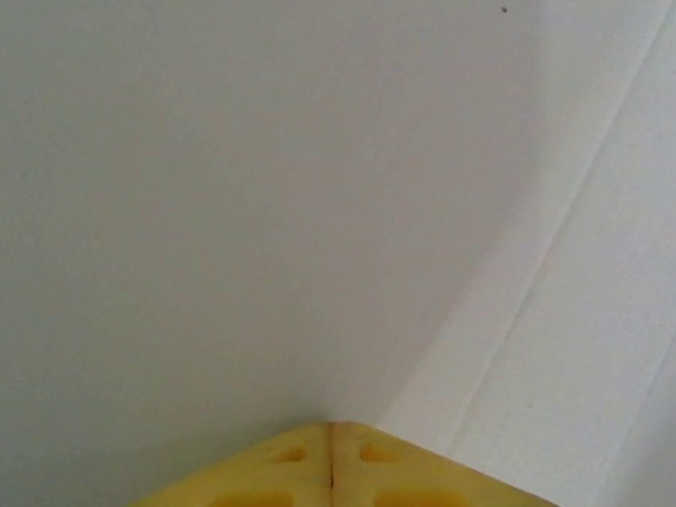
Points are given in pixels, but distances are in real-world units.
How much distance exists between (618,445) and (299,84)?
9.7 cm

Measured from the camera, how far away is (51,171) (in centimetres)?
7.4

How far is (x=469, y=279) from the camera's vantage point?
0.102m

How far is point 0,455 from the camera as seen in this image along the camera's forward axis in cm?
7.7

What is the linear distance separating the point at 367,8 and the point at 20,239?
5.8cm

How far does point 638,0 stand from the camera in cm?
10.7

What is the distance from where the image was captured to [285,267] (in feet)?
0.291

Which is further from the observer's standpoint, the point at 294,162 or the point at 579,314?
the point at 579,314

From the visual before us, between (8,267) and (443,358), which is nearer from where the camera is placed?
(8,267)

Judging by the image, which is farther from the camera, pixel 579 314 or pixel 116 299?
pixel 579 314

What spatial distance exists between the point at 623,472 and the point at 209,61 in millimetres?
114

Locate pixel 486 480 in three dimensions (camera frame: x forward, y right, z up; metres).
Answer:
(0.073, 0.018, -0.027)

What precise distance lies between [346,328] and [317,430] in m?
0.016

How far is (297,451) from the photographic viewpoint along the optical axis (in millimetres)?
82

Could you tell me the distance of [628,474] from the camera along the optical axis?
4.97 inches

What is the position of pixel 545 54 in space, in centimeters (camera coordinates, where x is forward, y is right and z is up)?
(10.1, 3.5, 3.4)

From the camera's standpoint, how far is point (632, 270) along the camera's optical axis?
11.7 centimetres

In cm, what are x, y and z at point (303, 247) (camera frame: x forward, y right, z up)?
(8.9, -0.5, 0.1)

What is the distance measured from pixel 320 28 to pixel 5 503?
0.254 ft

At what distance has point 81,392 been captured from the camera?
3.14 inches

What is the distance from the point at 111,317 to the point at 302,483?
33mm
